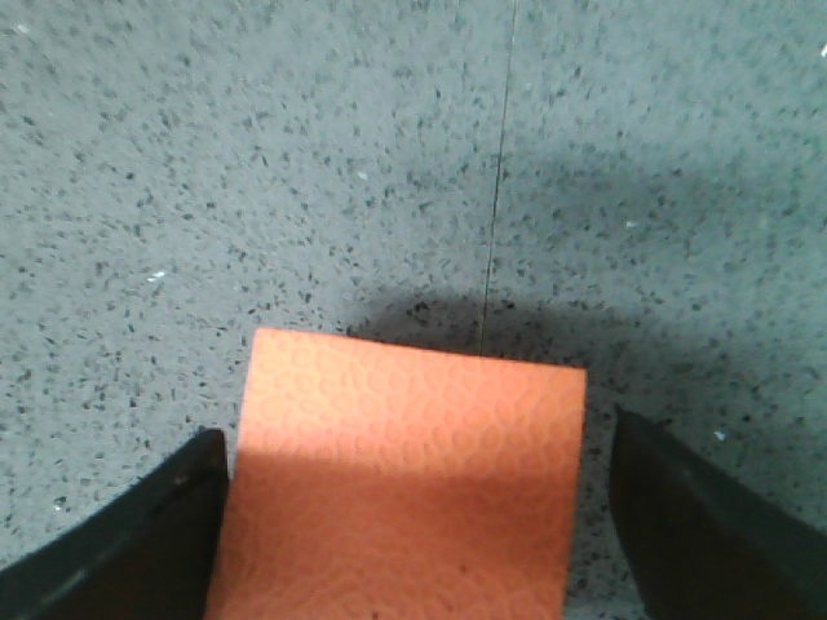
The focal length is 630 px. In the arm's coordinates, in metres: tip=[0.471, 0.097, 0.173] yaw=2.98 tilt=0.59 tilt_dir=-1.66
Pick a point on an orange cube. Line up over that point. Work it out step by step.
Orange cube: at (403, 481)
Where the gripper would land: (425, 469)
Offset right in the picture ≈ -0.003 m
Offset up in the picture ≈ -0.001 m
Picture right, in the arm's axes = (cos(yaw), sin(yaw)) = (cos(2.98), sin(2.98)) = (-0.987, 0.161)
Picture up, in the arm's axes = (-sin(yaw), cos(yaw)) = (-0.161, -0.987)
Move = offset right · picture right + offset up · picture up = -0.003 · (-0.987, 0.161) + (-0.001) · (-0.161, -0.987) = (0.003, 0.001) m
New position = tip + move = (0.471, 0.097) + (0.003, 0.001) = (0.474, 0.098) m
Distance to move = √(0.003² + 0.001²) = 0.003 m
Already lined up (within 0.02 m)? 0.003 < 0.02, so yes
